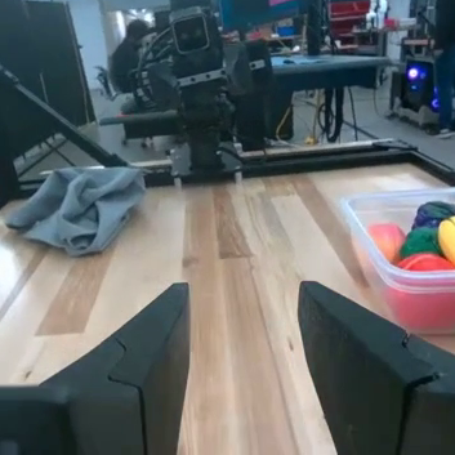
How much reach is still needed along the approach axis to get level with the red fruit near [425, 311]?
17.7 centimeters
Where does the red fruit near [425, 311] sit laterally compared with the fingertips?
15.7 centimeters right
